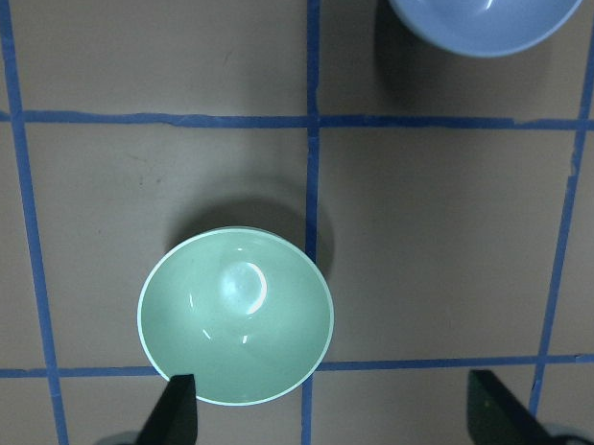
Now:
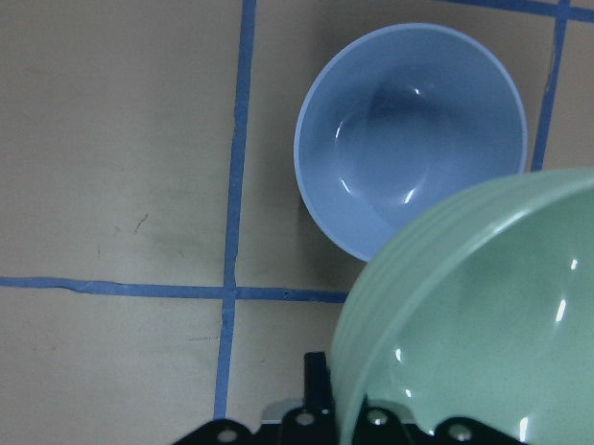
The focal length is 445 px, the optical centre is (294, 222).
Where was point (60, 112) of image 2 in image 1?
out of view
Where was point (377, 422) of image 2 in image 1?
on the gripper
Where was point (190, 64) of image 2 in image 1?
out of view
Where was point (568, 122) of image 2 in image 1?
out of view
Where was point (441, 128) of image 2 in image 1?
out of view
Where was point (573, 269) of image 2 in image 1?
out of view
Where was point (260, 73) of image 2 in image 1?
out of view
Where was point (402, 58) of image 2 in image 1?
out of view
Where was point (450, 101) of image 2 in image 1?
out of view
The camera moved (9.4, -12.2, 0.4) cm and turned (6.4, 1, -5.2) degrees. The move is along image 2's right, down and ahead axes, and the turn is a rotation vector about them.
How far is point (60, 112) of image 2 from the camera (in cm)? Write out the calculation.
Same point in image 1: out of view, so can't triangulate
Depth ≈ 31.7 cm
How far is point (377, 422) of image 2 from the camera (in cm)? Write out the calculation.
Same point in image 1: it moves with the camera, so can't triangulate
Depth ≈ 11.1 cm
